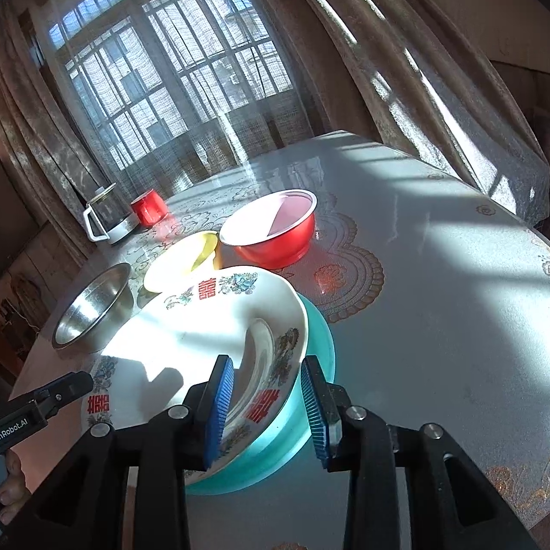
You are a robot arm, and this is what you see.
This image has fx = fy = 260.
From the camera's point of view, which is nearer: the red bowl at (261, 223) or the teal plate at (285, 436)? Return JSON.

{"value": "teal plate"}

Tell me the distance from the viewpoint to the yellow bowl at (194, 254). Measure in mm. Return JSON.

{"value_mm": 370}

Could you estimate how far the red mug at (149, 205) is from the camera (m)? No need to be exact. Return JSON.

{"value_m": 0.63}

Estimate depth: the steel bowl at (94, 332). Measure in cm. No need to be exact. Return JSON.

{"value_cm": 28}

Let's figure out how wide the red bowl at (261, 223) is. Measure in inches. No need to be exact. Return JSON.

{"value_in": 4}

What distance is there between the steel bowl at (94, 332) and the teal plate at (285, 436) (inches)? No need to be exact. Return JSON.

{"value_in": 11}

